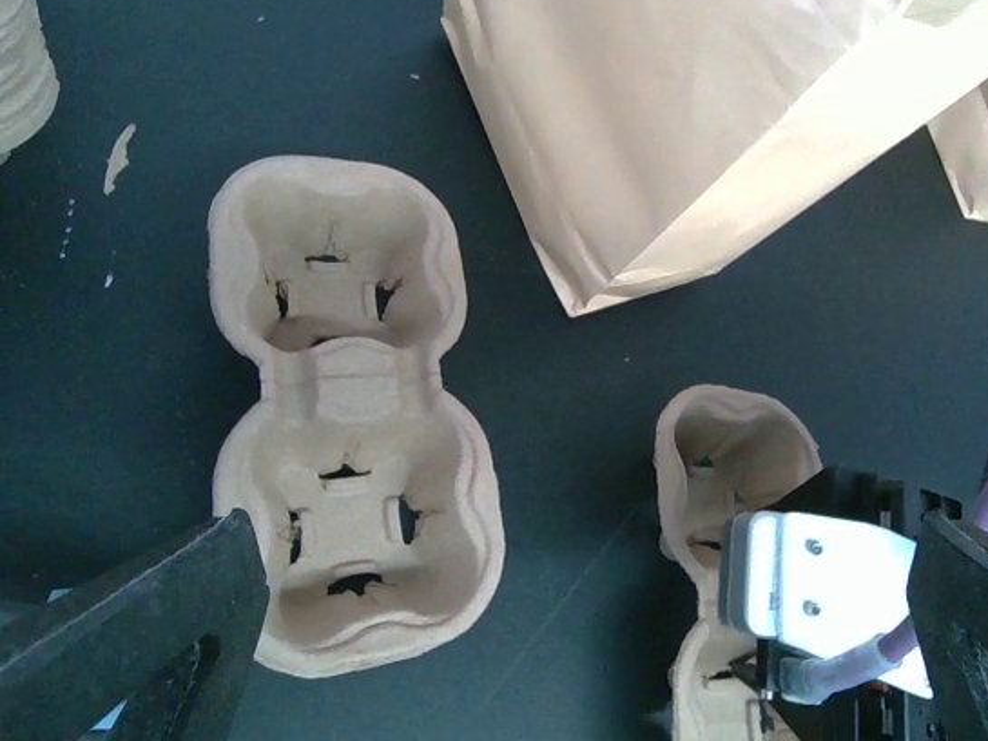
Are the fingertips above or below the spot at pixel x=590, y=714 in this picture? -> Above.
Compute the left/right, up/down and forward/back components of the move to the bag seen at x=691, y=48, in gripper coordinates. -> Right by 3.5 cm; up by 4.7 cm; forward by 19.7 cm.
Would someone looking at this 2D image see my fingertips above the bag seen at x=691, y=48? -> No.
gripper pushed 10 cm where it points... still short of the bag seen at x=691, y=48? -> Yes.
